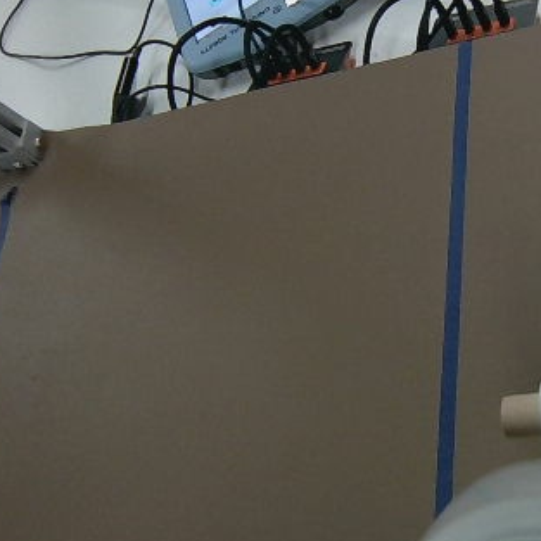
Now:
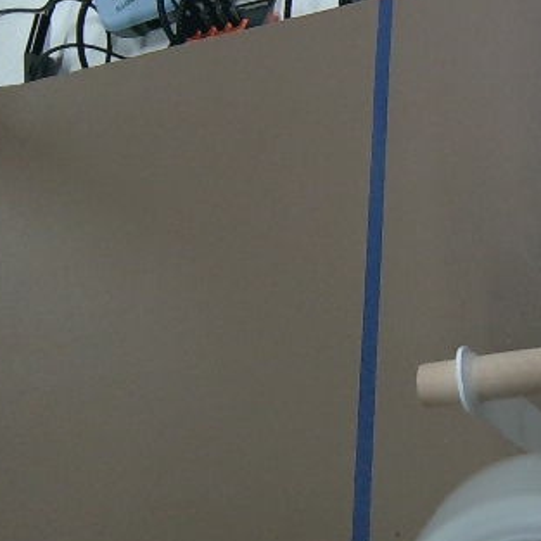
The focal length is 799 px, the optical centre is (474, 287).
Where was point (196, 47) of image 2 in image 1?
[278, 90]
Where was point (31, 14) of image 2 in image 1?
[119, 57]
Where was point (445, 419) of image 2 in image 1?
[523, 453]
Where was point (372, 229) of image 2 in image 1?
[451, 266]
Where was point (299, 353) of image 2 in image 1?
[380, 385]
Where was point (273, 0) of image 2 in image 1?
[350, 45]
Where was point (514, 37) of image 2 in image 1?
out of view
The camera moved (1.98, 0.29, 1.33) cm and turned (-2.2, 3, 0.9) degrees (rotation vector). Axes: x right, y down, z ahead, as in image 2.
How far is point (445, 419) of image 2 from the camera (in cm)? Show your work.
In image 1: (523, 453)
Lens distortion: small
Without the rotation = (523, 453) rotated by (2.2, -3, -0.9) degrees = (483, 420)
Shift in x = 483 - 445 = 38 px
Pixels from centre = 483 - 474 = 9 px
Depth = (focal length × move right - pixels from centre × move ahead) / shift = (799 × 1.98 - 9 × 1.33) / 38 = (1582.02 - 11.97) / 38 = 1570.05 / 38 = 41.3 cm
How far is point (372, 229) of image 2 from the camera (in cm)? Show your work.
In image 1: (451, 266)
Lens distortion: small
Without the rotation = (451, 266) rotated by (2.2, -3, -0.9) degrees = (408, 236)
Shift in x = 408 - 372 = 36 px
Pixels from centre = 408 - 474 = -66 px
Depth = (focal length × move right - pixels from centre × move ahead) / shift = (799 × 1.98 - (-66) × 1.33) / 36 = (1582.02 - (-87.78)) / 36 = 1669.8 / 36 = 46.4 cm
